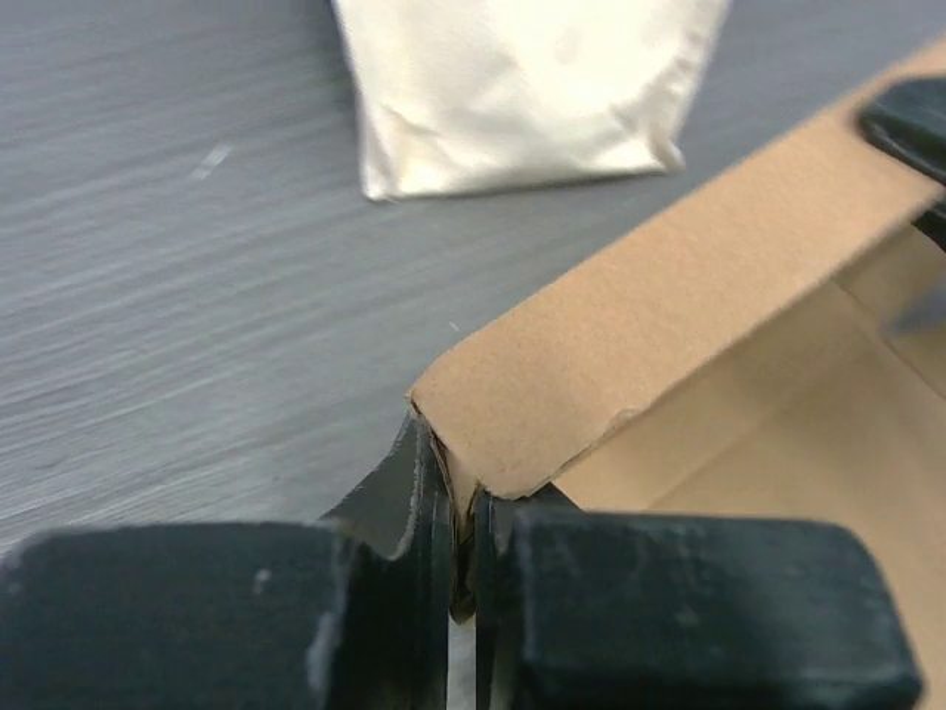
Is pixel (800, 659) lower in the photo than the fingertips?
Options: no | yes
yes
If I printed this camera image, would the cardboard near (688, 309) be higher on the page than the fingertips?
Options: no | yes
yes
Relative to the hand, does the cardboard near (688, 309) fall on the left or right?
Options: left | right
right
